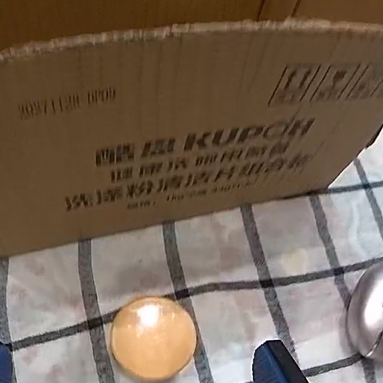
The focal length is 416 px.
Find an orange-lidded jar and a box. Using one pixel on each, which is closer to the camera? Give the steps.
Orange-lidded jar: pixel (153, 339), depth ≈ 18.6 cm
Box: pixel (137, 105), depth ≈ 13.9 cm
Compare the depths: 13.9 < 18.6
Closer: box
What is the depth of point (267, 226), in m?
0.255
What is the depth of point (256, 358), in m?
0.113
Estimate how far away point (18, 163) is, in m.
0.152
